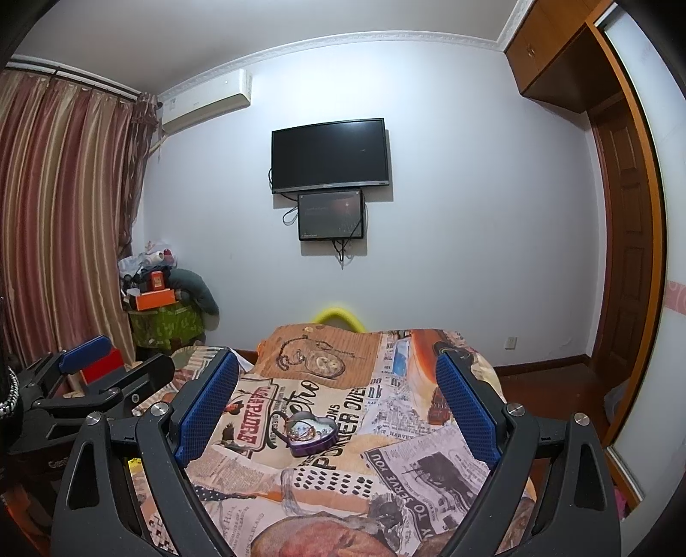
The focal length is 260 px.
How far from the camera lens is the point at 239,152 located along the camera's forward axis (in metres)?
1.643

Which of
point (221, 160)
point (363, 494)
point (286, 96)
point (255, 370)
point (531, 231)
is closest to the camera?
point (363, 494)

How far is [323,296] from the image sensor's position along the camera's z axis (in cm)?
169.7

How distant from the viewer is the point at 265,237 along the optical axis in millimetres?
1702

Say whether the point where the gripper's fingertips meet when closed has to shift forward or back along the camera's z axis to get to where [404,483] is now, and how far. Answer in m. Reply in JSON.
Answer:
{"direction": "forward", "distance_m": 0.186}

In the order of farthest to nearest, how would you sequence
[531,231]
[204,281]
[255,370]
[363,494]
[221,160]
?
[204,281] → [221,160] → [531,231] → [255,370] → [363,494]

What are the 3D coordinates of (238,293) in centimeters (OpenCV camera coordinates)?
(-68.1, 7.4, 180.0)

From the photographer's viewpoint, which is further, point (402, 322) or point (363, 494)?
point (402, 322)

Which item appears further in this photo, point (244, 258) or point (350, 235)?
point (244, 258)

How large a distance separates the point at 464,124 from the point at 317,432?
1822mm

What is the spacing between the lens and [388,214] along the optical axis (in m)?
1.540

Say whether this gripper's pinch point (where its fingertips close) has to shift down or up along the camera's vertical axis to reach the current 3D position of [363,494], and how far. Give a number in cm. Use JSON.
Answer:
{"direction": "down", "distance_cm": 27.0}

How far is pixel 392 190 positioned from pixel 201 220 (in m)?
1.373

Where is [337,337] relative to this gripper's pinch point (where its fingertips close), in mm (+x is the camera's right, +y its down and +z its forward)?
(9, 171, 863)

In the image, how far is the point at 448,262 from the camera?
4.984 feet

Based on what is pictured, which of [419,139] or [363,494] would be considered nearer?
[363,494]

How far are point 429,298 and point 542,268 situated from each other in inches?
34.01

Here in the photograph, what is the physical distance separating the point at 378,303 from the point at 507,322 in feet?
3.018

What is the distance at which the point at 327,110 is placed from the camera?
58.63 inches

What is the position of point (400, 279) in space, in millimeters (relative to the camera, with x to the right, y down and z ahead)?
(403, -23, 1591)

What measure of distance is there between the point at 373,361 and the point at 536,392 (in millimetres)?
1366

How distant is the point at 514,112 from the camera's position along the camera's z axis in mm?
1238

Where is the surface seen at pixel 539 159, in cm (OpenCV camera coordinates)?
(141.6, -85.7, 126.5)

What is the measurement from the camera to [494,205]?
1.400m

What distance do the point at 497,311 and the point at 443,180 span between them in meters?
0.914

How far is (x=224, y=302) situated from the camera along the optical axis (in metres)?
1.832

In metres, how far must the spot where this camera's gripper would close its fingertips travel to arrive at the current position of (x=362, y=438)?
0.392
